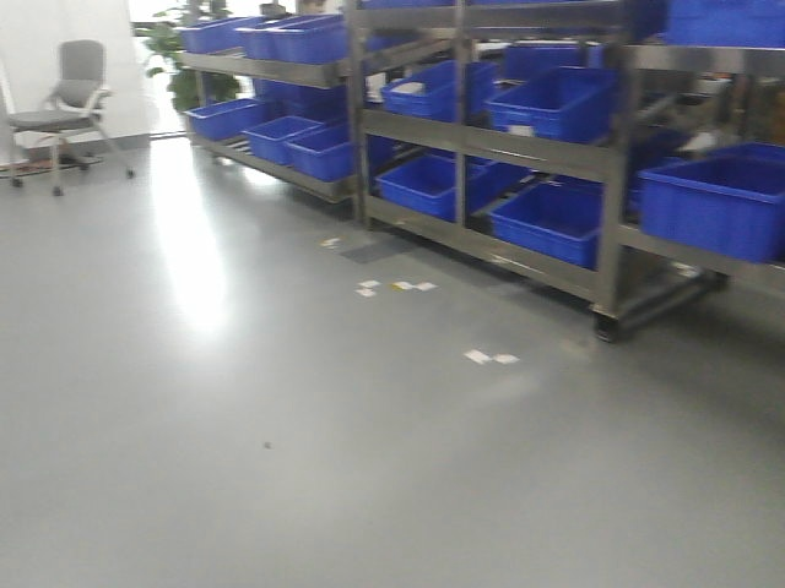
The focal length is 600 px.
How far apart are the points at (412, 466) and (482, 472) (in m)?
0.165
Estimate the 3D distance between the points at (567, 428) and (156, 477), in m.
1.010
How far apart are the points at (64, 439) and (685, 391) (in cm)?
167.6
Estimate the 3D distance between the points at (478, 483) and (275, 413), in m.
0.586
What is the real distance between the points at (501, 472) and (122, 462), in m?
0.904
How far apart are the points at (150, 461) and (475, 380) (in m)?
0.885
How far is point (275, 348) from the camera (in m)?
1.934
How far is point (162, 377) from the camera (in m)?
1.848
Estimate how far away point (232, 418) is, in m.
1.606
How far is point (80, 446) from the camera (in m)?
1.532
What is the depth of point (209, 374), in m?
1.835
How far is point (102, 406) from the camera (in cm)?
168.6
